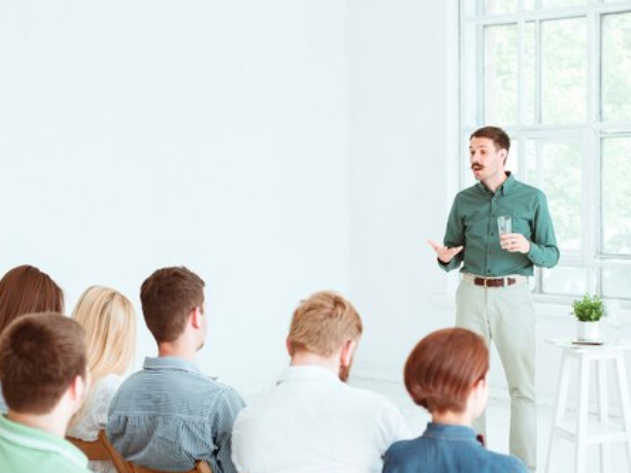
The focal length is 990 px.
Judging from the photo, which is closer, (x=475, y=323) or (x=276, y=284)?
(x=475, y=323)

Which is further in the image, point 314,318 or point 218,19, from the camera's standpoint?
point 218,19

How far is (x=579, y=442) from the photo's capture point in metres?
4.20

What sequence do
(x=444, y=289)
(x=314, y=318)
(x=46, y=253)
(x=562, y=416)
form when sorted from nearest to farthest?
(x=314, y=318), (x=562, y=416), (x=46, y=253), (x=444, y=289)

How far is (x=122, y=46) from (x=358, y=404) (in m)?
4.44

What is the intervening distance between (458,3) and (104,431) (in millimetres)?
5027

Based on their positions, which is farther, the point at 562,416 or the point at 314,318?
the point at 562,416

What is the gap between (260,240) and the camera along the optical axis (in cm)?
721

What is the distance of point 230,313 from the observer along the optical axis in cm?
702

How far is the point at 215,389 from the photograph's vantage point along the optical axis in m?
2.79

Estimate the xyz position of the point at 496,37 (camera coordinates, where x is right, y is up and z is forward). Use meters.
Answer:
(1.30, 1.43, 7.09)

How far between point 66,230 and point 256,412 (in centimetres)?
380

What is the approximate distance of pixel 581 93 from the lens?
6.62 meters

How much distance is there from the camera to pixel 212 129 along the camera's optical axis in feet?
22.5

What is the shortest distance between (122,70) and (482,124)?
8.53 feet

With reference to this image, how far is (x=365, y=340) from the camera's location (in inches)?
301

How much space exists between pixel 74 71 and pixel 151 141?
2.25 feet

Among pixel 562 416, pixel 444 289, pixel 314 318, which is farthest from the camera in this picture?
pixel 444 289

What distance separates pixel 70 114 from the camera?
6.06 metres

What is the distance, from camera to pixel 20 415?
6.12 feet

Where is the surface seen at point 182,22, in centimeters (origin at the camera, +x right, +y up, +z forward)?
(-88, 143, 668)

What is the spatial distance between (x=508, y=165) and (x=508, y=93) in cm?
53

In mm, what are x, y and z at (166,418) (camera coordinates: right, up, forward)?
(-407, -500, 2731)
